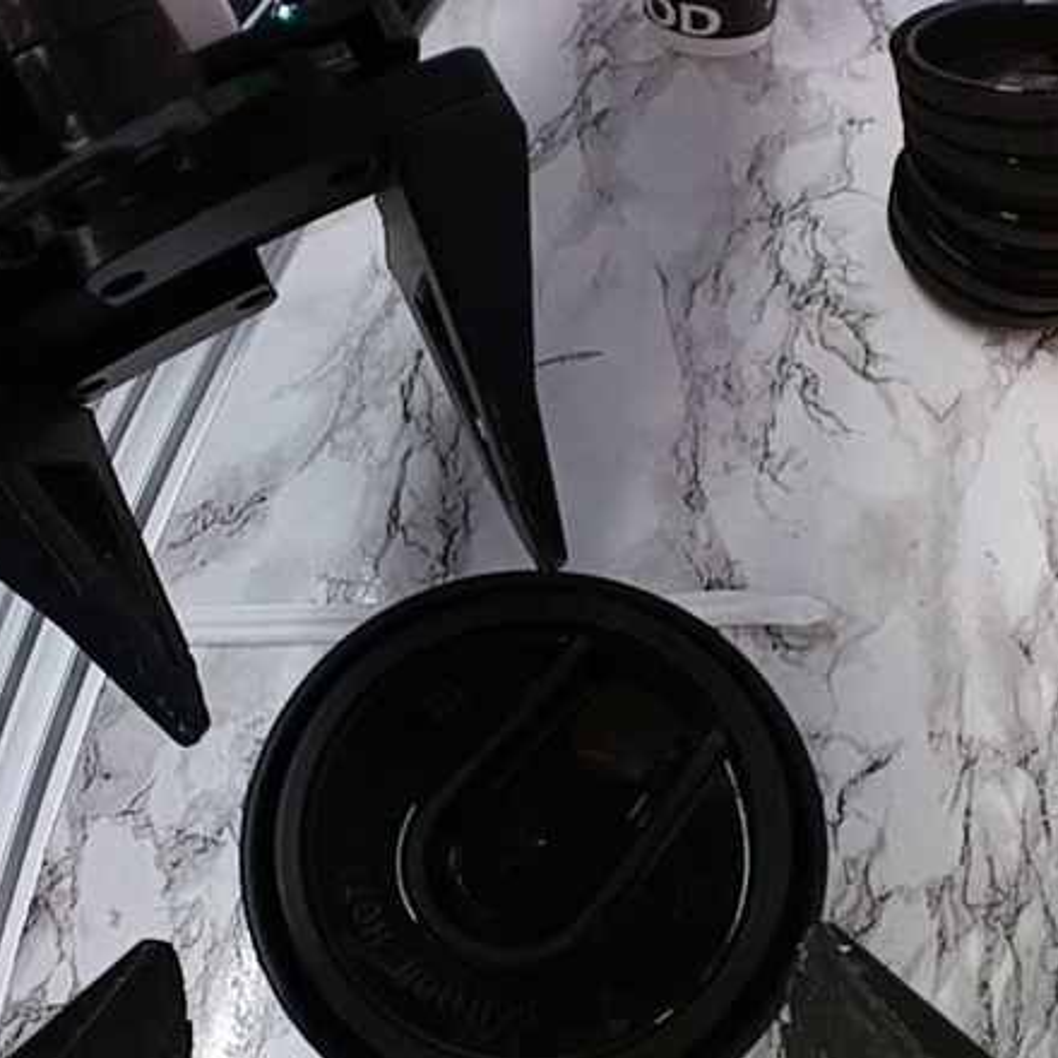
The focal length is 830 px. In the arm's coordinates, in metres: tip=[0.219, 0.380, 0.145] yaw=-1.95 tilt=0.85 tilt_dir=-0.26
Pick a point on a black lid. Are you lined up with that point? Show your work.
Black lid: pixel (535, 835)
Spot straight below the gripper: (494, 987)
Offset right in the picture: about 0.005 m
Offset up in the picture: about 0.020 m
Picture right, in the arm's axes = (cos(yaw), sin(yaw)) = (cos(-1.95), sin(-1.95)) = (-0.370, -0.929)
Picture up, in the arm's axes = (-sin(yaw), cos(yaw)) = (0.929, -0.370)
Move = offset right * picture right + offset up * picture up = 0.005 * (-0.370, -0.929) + 0.020 * (0.929, -0.370) = (0.017, -0.012) m
New position = tip + move = (0.219, 0.380) + (0.017, -0.012) = (0.236, 0.368) m
Distance to move = sqrt(0.017^2 + (-0.012)^2) = 0.021 m
Lined up (within 0.02 m)? 0.021 >= 0.02, so no
